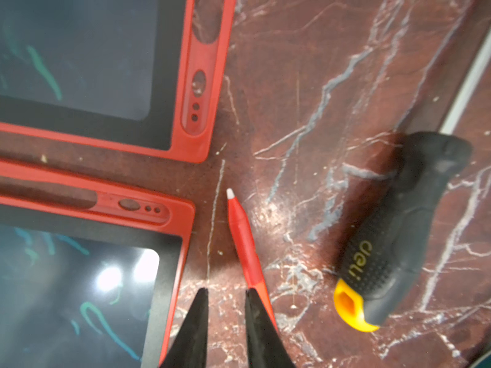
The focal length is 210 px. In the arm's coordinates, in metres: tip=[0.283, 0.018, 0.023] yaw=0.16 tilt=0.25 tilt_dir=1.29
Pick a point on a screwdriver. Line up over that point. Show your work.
Screwdriver: at (383, 258)
Where the gripper would land: (224, 279)
Offset right in the picture ≈ 0.064 m
Offset up in the picture ≈ 0.023 m
Picture right, in the arm's axes = (cos(yaw), sin(yaw)) = (cos(0.16), sin(0.16)) = (0.987, 0.159)
Picture up, in the arm's axes = (-sin(yaw), cos(yaw)) = (-0.159, 0.987)
Move = offset right · picture right + offset up · picture up = 0.064 · (0.987, 0.159) + 0.023 · (-0.159, 0.987) = (0.060, 0.033) m
Target = tip + move = (0.283, 0.018) + (0.060, 0.033) = (0.343, 0.051) m
Distance to move = √(0.060² + 0.033²) = 0.068 m
Lined up to begin with (within 0.02 m)? 0.068 ≥ 0.02, so no
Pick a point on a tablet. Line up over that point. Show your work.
Tablet: at (84, 72)
Where the gripper would land: (224, 279)
Offset right in the picture ≈ -0.050 m
Offset up in the picture ≈ 0.089 m
Picture right, in the arm's axes = (cos(yaw), sin(yaw)) = (cos(0.16), sin(0.16)) = (0.987, 0.159)
Picture up, in the arm's axes = (-sin(yaw), cos(yaw)) = (-0.159, 0.987)
Move = offset right · picture right + offset up · picture up = -0.050 · (0.987, 0.159) + 0.089 · (-0.159, 0.987) = (-0.064, 0.080) m
Target = tip + move = (0.283, 0.018) + (-0.064, 0.080) = (0.219, 0.098) m
Distance to move = √((-0.064)² + 0.080²) = 0.102 m
Lined up to begin with (within 0.02 m)? 0.102 ≥ 0.02, so no
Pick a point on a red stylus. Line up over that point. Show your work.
Red stylus: at (240, 228)
Where the gripper would land: (224, 279)
Offset right in the picture ≈ 0.007 m
Offset up in the picture ≈ 0.030 m
Picture right, in the arm's axes = (cos(yaw), sin(yaw)) = (cos(0.16), sin(0.16)) = (0.987, 0.159)
Picture up, in the arm's axes = (-sin(yaw), cos(yaw)) = (-0.159, 0.987)
Move = offset right · picture right + offset up · picture up = 0.007 · (0.987, 0.159) + 0.030 · (-0.159, 0.987) = (0.002, 0.031) m
Target = tip + move = (0.283, 0.018) + (0.002, 0.031) = (0.285, 0.049) m
Distance to move = √(0.002² + 0.031²) = 0.031 m
Lined up to begin with (within 0.02 m)? 0.031 ≥ 0.02, so no
